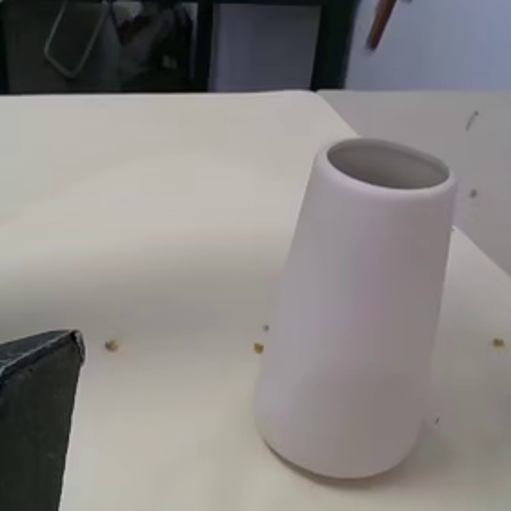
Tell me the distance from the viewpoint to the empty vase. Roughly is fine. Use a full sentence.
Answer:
The depth of the empty vase is 11 in.
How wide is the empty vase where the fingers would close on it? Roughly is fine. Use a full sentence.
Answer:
The estimated width of the empty vase is 3 in.
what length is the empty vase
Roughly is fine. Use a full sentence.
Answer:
At full length, the empty vase measures close to 6 in.
